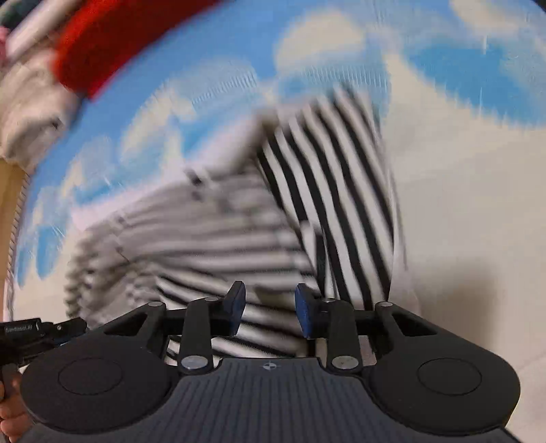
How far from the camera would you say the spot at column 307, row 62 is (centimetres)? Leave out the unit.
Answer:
26.2
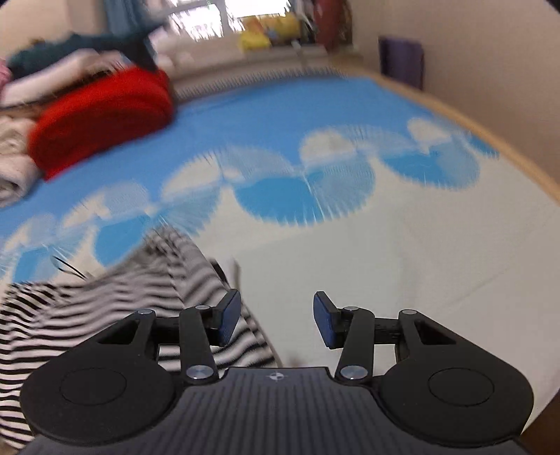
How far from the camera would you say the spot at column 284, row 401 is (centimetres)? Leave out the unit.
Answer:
4.8
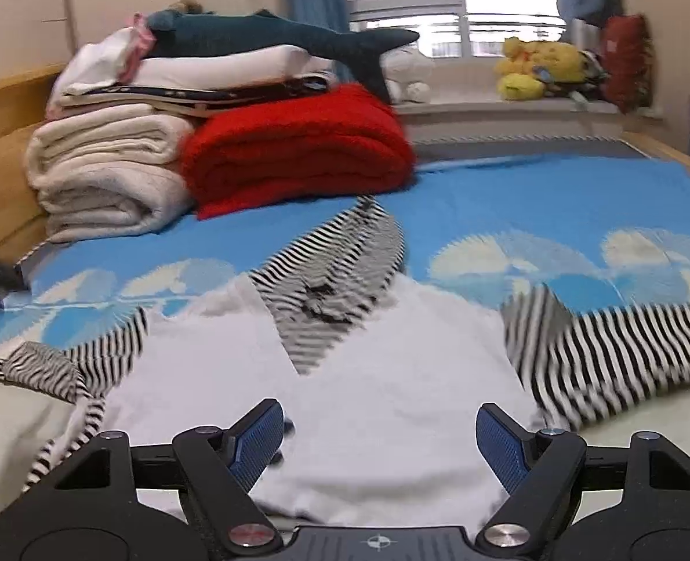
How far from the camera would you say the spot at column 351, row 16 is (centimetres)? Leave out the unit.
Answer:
196.4
